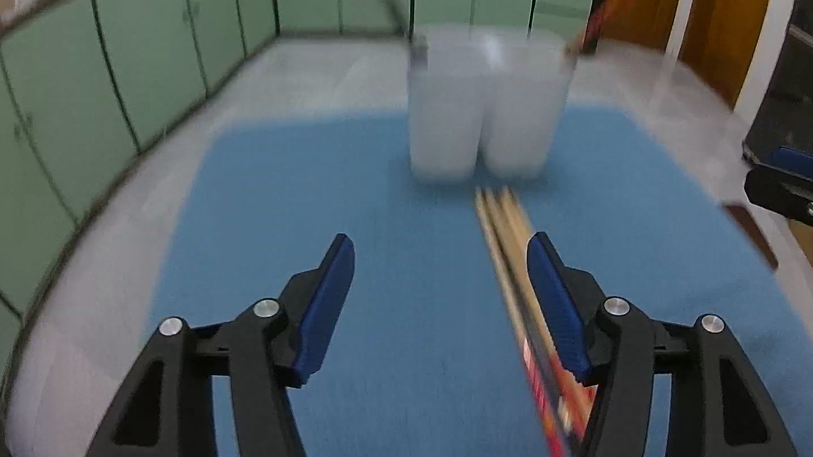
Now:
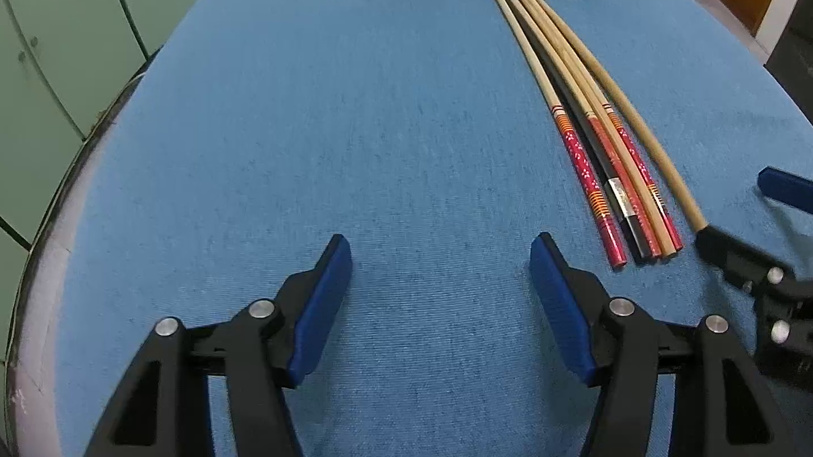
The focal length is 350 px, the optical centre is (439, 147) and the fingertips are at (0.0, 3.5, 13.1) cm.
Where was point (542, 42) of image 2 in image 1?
[518, 270]
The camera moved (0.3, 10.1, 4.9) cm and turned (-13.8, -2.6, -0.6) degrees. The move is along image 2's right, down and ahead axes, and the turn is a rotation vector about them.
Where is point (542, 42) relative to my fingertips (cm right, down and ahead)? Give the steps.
Match in image 1: (518, 270)
Lens distortion: too large to triangulate
Depth ~ 21.4 cm
Right of the camera ~ 6.7 cm
Down from the camera ~ -6.9 cm
Offset = (right, down, depth) - fingertips = (6.7, -6.9, 21.4) - (0.0, 3.5, 13.1) = (6.7, -10.4, 8.3) cm
Between the fingers? no
